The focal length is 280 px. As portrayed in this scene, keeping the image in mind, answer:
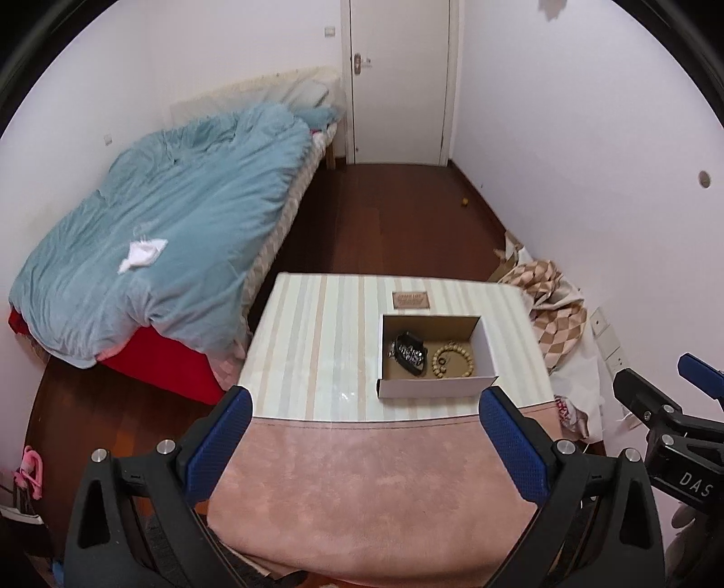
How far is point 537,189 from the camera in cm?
103.8

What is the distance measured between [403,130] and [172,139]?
1.872m

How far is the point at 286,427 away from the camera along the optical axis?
0.394 meters

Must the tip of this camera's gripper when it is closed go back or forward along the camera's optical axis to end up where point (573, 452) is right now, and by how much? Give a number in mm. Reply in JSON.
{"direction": "back", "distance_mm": 73}

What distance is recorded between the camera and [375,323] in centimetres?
53.0

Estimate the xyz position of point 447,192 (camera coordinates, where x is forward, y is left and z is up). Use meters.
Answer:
(1.893, -0.632, 0.862)

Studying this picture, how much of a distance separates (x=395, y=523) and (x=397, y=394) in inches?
7.89

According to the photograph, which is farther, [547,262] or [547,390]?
[547,262]

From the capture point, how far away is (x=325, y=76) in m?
1.555

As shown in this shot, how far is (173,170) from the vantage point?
3.597 ft

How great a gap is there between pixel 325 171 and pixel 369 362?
7.060 ft

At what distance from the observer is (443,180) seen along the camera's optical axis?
205.4cm

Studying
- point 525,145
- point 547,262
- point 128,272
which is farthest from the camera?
point 525,145

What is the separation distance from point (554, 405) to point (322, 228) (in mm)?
1451

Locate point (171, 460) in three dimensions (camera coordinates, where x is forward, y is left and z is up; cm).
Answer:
(5.8, 5.7, -4.5)

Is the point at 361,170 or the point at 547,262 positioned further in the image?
the point at 361,170

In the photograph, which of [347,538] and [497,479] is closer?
[347,538]

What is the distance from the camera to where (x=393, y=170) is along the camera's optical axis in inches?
85.42

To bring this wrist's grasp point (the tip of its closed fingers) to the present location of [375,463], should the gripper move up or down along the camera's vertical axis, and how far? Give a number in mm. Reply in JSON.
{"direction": "down", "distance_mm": 191}

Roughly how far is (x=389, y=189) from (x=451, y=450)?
6.177 feet

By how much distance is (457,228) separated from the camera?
1563 millimetres

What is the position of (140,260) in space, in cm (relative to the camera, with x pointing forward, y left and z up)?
(41.5, 44.1, 9.3)

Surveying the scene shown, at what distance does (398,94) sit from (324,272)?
1.724m

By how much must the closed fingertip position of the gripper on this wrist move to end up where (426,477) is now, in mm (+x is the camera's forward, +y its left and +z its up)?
(209, -91, -210)

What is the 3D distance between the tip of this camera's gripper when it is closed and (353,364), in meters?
0.348

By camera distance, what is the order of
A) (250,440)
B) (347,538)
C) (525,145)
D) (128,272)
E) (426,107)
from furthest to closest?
1. (426,107)
2. (525,145)
3. (128,272)
4. (250,440)
5. (347,538)

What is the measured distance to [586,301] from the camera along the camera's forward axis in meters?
0.793
